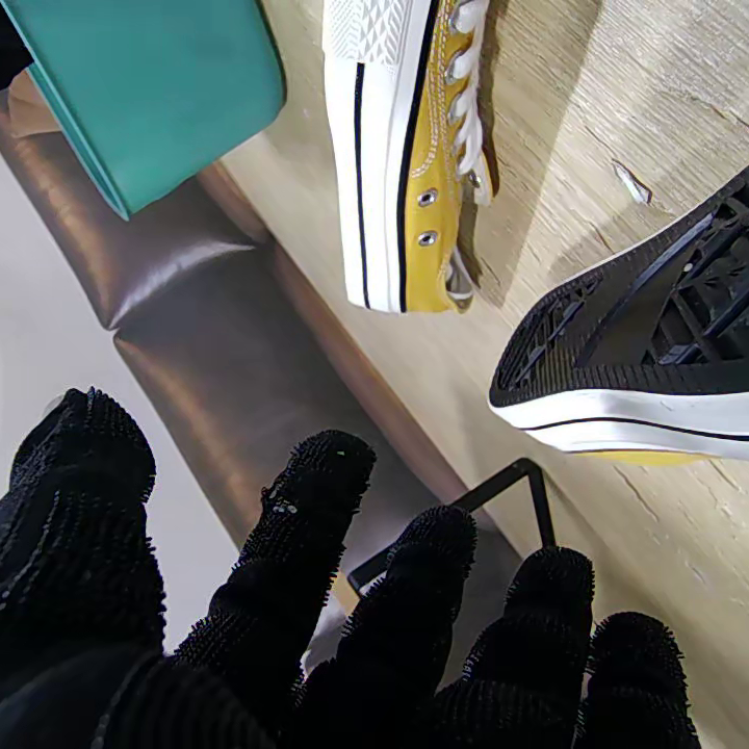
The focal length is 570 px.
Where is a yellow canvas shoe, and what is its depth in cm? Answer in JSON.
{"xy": [399, 43], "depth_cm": 18.2}
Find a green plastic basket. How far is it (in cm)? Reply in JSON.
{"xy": [155, 71], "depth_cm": 35.8}
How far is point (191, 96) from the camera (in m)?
0.380
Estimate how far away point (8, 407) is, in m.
0.616
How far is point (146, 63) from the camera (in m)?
0.353
